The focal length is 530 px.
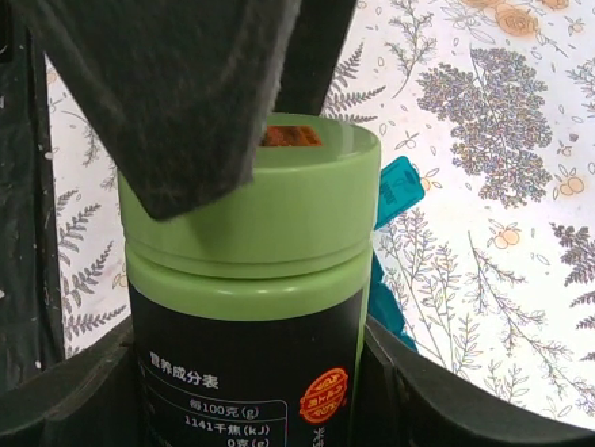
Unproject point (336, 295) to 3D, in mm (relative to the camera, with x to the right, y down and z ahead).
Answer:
(7, 13, 92)

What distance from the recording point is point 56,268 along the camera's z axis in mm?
309

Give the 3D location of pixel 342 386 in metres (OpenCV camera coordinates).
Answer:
(0.009, 0.032, 0.103)

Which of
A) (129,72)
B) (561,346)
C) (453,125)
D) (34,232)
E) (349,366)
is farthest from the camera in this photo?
(453,125)

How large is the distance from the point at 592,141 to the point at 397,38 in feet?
0.49

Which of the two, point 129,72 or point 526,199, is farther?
point 526,199

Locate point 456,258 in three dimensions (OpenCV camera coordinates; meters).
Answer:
(0.093, 0.021, 0.320)

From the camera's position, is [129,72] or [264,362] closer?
[129,72]

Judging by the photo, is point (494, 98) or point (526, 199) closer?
point (526, 199)

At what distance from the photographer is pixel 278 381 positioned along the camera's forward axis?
3.66 inches

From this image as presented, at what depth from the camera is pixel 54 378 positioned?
90mm

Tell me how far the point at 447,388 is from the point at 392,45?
34.9 cm

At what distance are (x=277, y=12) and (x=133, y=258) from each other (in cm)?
5.7

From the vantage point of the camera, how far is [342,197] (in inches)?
3.40

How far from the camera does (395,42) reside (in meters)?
0.40

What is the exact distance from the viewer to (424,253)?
0.32 meters

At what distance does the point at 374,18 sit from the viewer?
41.1cm

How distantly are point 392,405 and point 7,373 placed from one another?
0.862 feet

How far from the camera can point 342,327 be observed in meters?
0.10

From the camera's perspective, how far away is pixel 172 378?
9.6cm

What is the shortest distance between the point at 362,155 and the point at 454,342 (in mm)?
234

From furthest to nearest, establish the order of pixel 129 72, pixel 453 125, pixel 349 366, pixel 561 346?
pixel 453 125, pixel 561 346, pixel 349 366, pixel 129 72

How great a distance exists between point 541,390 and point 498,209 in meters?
0.11
